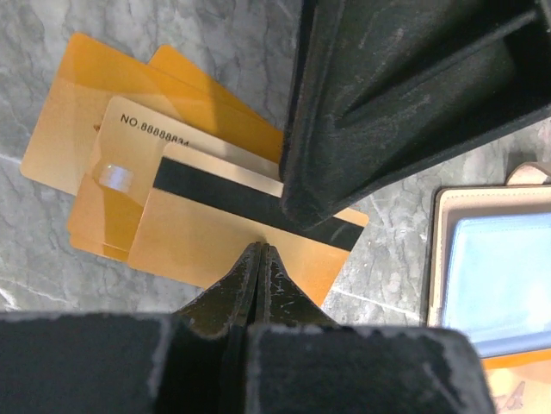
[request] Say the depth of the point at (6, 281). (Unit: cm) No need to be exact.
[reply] 14 cm
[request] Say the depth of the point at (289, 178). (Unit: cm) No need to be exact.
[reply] 11 cm
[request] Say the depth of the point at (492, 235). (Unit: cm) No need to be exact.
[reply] 17 cm
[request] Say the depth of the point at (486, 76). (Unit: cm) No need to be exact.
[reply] 9 cm
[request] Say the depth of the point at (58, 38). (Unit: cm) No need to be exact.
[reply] 13 cm
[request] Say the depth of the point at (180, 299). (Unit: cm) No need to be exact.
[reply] 16 cm
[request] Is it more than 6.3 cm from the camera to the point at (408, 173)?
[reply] yes
